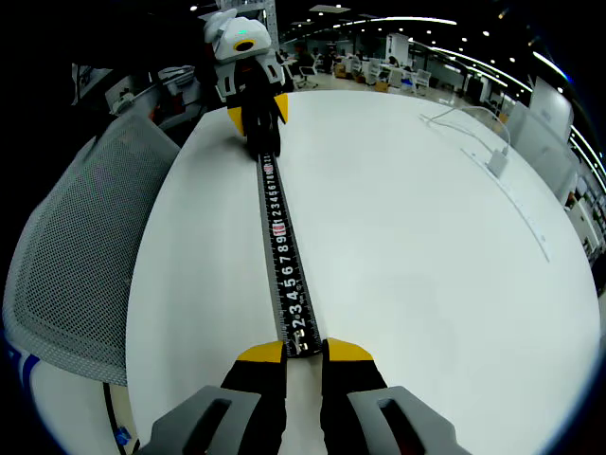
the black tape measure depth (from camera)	132mm
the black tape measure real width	26mm
